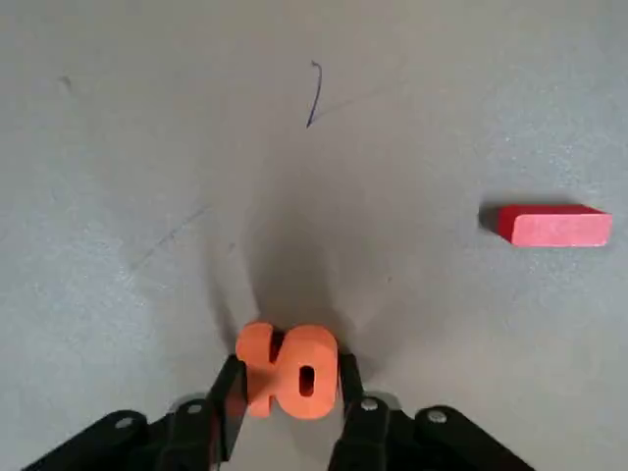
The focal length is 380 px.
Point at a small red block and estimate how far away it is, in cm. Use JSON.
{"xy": [554, 225], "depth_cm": 12.6}
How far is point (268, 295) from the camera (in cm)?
15.1
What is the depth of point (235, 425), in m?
0.126
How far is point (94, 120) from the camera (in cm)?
13.3
